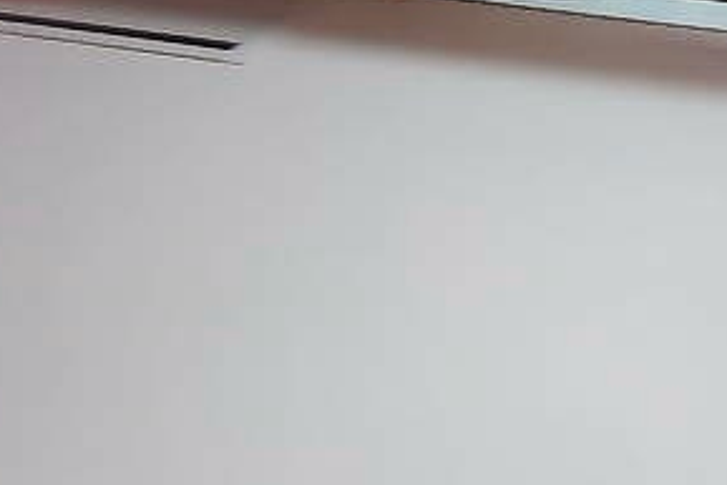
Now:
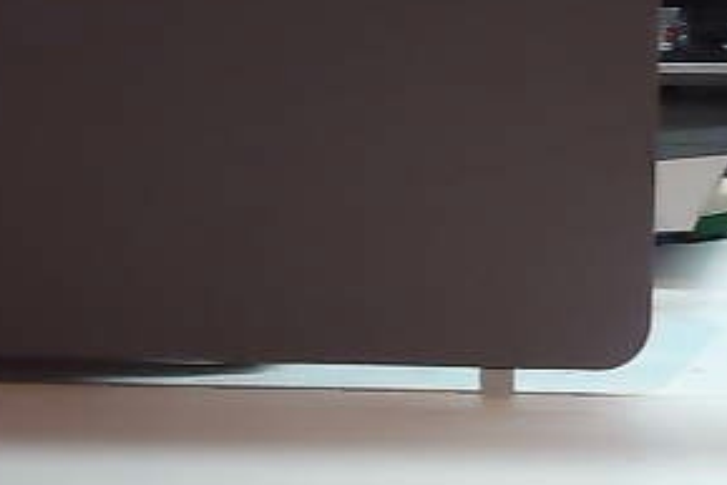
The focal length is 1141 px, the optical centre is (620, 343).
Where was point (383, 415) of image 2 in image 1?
[706, 54]
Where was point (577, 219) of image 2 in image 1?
out of view
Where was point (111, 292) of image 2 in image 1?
out of view
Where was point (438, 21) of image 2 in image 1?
out of view
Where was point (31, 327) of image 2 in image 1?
out of view
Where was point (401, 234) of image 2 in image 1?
out of view
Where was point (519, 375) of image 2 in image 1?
out of view
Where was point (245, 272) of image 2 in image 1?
out of view
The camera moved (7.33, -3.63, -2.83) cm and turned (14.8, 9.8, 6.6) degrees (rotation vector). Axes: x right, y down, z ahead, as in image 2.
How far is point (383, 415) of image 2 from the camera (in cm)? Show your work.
Match in image 1: (706, 54)
Lens distortion: small
Without the rotation = (706, 54) rotated by (-14.8, -9.8, -6.6) degrees = (494, 358)
Shift in x = 494 − 383 = 111 px
Pixels from centre = 494 − 620 = -126 px
Depth = (focal length × move right − pixels from centre × move ahead) ÷ shift = (1141 × 7.33 − (-126) × (-2.83)) ÷ 111 = (8363.53 − 356.58) ÷ 111 = 8006.95 ÷ 111 = 72.1 cm
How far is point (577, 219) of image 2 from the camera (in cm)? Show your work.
Match in image 1: out of view, so can't triangulate
Depth by eye ≈ 71.6 cm
